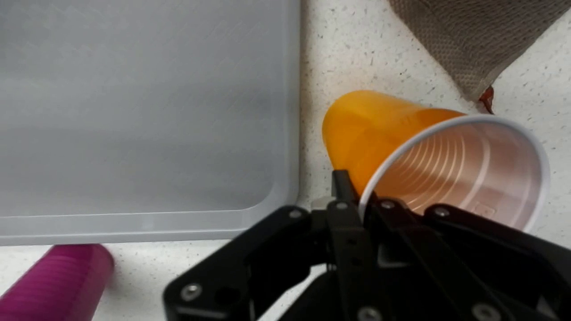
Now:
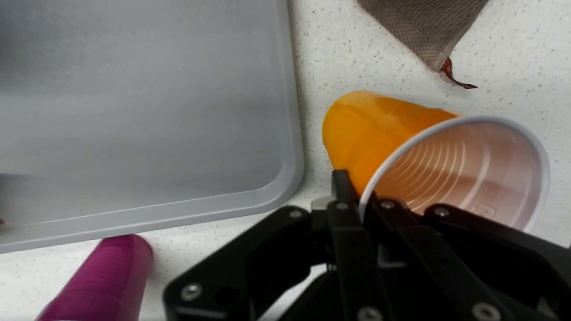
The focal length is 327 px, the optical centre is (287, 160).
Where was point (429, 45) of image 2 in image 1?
[470, 68]
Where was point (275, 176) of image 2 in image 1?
[263, 197]
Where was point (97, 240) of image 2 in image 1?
[51, 243]
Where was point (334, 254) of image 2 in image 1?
on the gripper
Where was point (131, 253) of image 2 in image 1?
[86, 264]
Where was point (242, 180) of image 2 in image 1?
[224, 197]
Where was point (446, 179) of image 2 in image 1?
moved
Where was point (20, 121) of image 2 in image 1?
out of view
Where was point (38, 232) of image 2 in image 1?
out of view
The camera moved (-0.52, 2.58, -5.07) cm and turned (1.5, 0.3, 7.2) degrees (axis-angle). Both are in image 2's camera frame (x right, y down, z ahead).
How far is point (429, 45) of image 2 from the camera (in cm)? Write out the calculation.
In image 1: (470, 68)
Lens distortion: small
Without the rotation = (470, 68) rotated by (-1.5, -0.3, -7.2) degrees = (454, 56)
Disparity in x = 454 - 429 = 25 px
Pixels from centre = 454 - 287 = 167 px
Depth = (focal length × move right - pixels from centre × move ahead) / disparity = (327 × (-0.52) - 167 × (-5.07)) / 25 = (-170.04 - (-846.69)) / 25 = 676.65 / 25 = 27.1 cm
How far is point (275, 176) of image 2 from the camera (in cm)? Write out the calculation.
In image 1: (263, 197)
Lens distortion: small
Without the rotation = (263, 197) rotated by (-1.5, -0.3, -7.2) degrees = (267, 209)
Disparity in y = 209 - 176 = 33 px
Pixels from centre = 209 - 160 = 49 px
Depth = (focal length × move down - pixels from centre × move ahead) / disparity = (327 × 2.58 - 49 × (-5.07)) / 33 = (843.66 - (-248.43)) / 33 = 1092.09 / 33 = 33.1 cm
